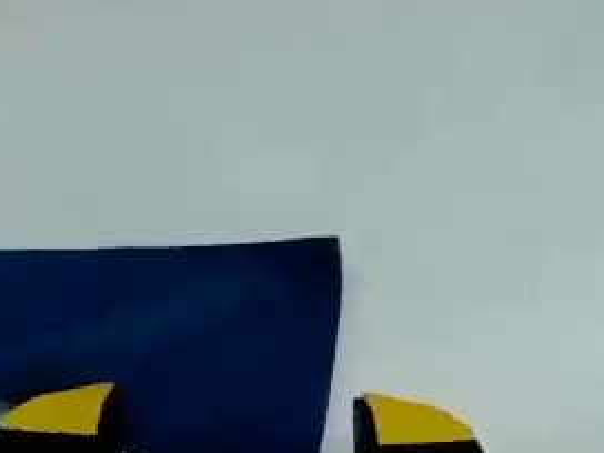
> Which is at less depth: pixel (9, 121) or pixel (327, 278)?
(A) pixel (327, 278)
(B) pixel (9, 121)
A
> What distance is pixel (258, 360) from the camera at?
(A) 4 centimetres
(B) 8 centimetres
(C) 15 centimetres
C
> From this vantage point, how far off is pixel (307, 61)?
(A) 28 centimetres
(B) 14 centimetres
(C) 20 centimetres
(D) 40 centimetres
A
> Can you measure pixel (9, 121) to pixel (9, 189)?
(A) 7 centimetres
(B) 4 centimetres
A
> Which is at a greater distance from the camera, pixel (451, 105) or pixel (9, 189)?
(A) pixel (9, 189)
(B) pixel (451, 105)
B
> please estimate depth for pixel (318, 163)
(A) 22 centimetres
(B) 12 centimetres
A
